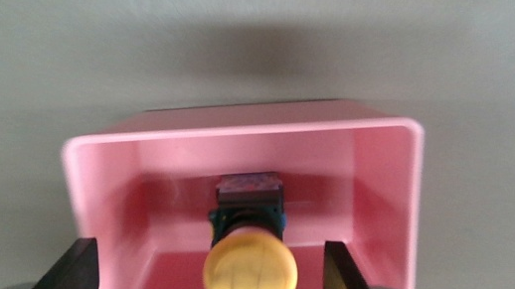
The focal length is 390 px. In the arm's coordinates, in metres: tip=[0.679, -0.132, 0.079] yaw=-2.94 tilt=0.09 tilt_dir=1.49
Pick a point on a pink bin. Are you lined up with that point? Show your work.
Pink bin: pixel (143, 178)
Spot straight below the gripper: (214, 250)
Error right in the picture ≈ -0.051 m
Error up in the picture ≈ 0.002 m
Picture right, in the arm's axes = (cos(yaw), sin(yaw)) = (cos(-2.94), sin(-2.94)) = (-0.980, -0.200)
Picture up, in the arm's axes = (-sin(yaw), cos(yaw)) = (0.200, -0.980)
Move = error right * picture right + error up * picture up = -0.051 * (-0.980, -0.200) + 0.002 * (0.200, -0.980) = (0.050, 0.008) m
Goal = tip + move = (0.679, -0.132) + (0.050, 0.008) = (0.729, -0.124) m
Length of the move = sqrt(0.050^2 + 0.008^2) = 0.051 m
Lined up (within 0.02 m)? 0.051 >= 0.02, so no
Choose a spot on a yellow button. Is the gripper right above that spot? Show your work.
Yellow button: pixel (250, 272)
Spot straight below the gripper: (214, 250)
Error right in the picture ≈ 0.015 m
Error up in the picture ≈ -0.005 m
Picture right, in the arm's axes = (cos(yaw), sin(yaw)) = (cos(-2.94), sin(-2.94)) = (-0.980, -0.200)
Picture up, in the arm's axes = (-sin(yaw), cos(yaw)) = (0.200, -0.980)
Move = error right * picture right + error up * picture up = 0.015 * (-0.980, -0.200) + (-0.005) * (0.200, -0.980) = (-0.016, 0.002) m
Goal = tip + move = (0.679, -0.132) + (-0.016, 0.002) = (0.663, -0.130) m
Length of the move = sqrt((-0.016)^2 + 0.002^2) = 0.016 m
Lined up (within 0.02 m)? 0.016 < 0.02, so yes
